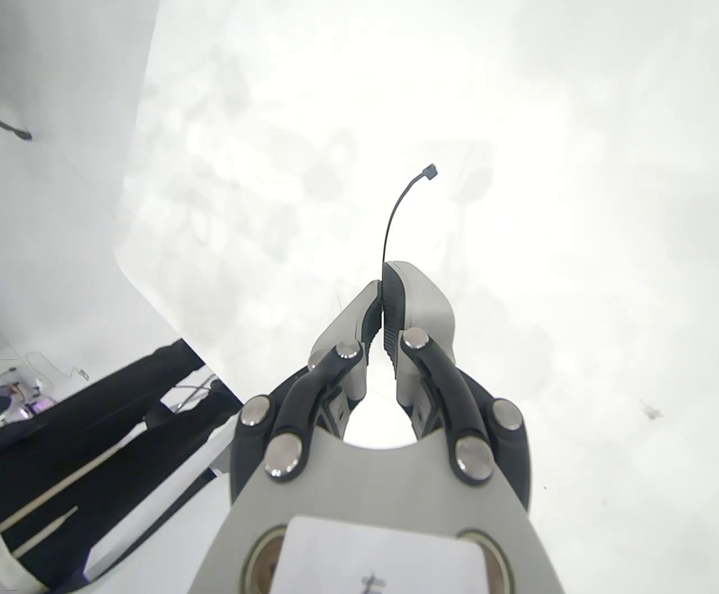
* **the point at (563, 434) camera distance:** 21.3 cm.
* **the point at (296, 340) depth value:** 29.3 cm.
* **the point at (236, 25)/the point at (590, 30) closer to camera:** The point at (590, 30).
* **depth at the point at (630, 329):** 17.2 cm.
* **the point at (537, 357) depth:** 20.1 cm.
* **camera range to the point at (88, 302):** 194.3 cm.
